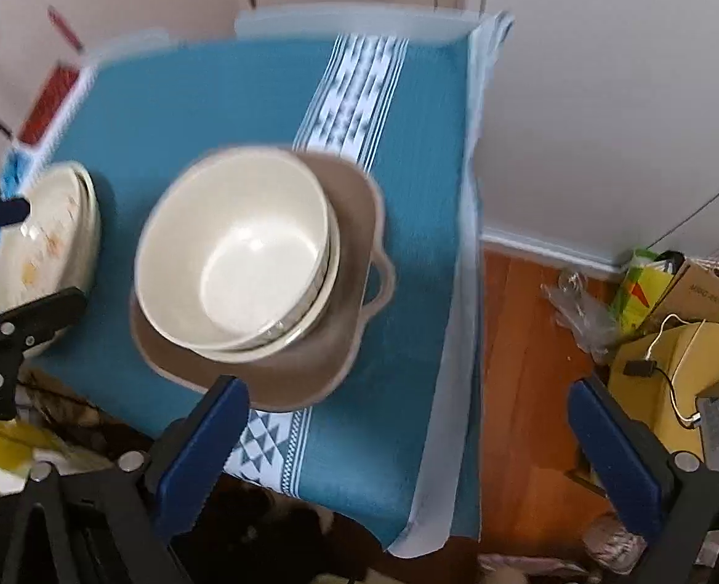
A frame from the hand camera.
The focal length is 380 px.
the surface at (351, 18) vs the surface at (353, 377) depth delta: 42 mm
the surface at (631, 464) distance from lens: 58 mm
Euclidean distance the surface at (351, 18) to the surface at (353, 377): 312 mm
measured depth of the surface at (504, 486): 747 mm
